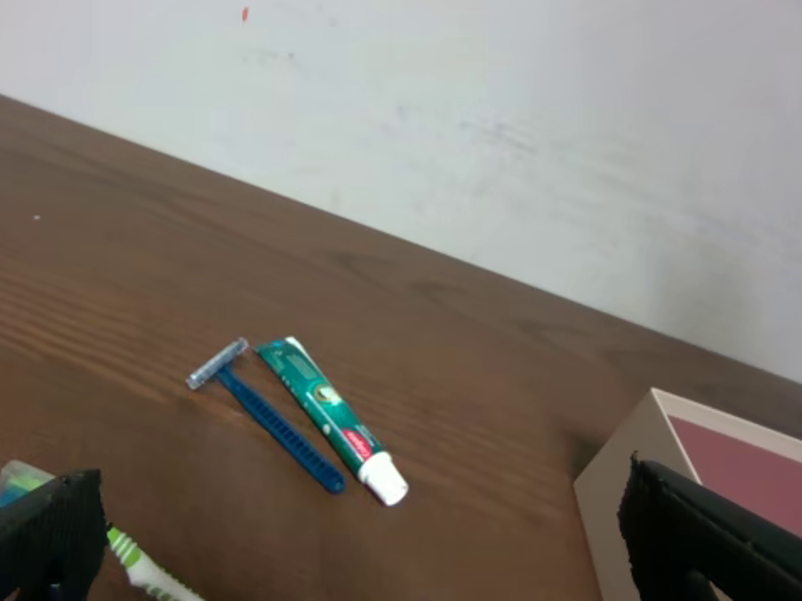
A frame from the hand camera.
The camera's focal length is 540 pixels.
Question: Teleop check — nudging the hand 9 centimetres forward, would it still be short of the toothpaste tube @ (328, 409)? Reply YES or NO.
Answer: YES

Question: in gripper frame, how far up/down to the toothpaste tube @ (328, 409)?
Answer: 13.3 centimetres down

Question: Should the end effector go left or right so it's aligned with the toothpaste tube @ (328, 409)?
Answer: left

